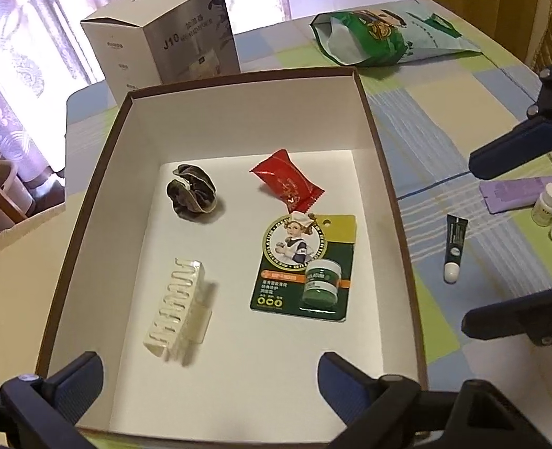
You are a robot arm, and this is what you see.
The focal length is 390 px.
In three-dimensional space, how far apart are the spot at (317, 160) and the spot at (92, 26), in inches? 12.5 inches.
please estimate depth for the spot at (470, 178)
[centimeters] 42.7 centimeters.
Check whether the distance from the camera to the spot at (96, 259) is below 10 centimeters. Nope.
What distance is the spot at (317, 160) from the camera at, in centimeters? 45.8 centimeters.
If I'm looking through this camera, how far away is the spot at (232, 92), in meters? 0.398 meters.
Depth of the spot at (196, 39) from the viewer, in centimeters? 42.5 centimeters.
